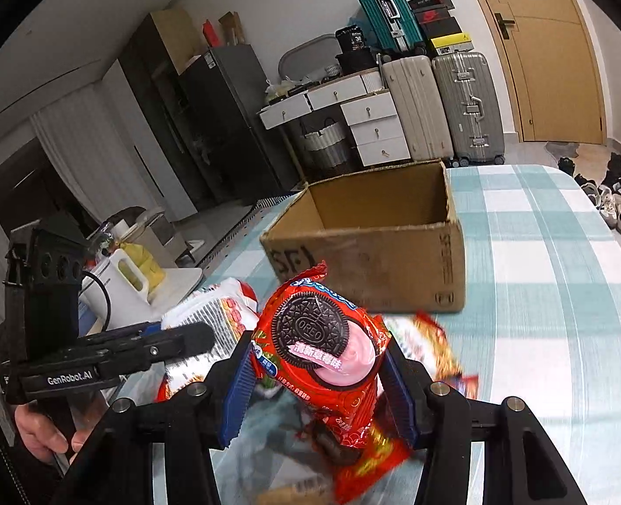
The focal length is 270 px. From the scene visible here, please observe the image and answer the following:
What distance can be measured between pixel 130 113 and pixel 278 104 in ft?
6.782

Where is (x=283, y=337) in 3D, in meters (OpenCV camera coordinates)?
(-0.011, 0.034, 0.102)

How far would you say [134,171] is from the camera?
2775 mm

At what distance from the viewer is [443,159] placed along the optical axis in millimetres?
1521

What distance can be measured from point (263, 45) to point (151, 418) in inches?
104.13

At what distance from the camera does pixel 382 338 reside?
0.102 metres

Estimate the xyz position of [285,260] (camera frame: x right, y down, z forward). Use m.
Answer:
(-0.026, 0.008, 0.276)

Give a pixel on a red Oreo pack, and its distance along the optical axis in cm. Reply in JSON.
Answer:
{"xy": [322, 354], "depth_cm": 10.0}

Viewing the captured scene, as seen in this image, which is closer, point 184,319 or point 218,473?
point 184,319

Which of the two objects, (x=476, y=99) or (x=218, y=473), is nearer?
(x=218, y=473)

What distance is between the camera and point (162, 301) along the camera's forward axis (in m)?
0.750

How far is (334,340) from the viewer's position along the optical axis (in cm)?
10.2

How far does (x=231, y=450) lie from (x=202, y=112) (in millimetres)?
2475

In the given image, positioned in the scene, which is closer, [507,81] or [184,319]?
[184,319]

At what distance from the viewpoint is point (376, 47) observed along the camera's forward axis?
4.388 feet

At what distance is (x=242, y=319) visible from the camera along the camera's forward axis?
0.528 feet

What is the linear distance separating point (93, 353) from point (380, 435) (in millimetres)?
187

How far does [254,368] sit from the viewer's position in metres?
0.102
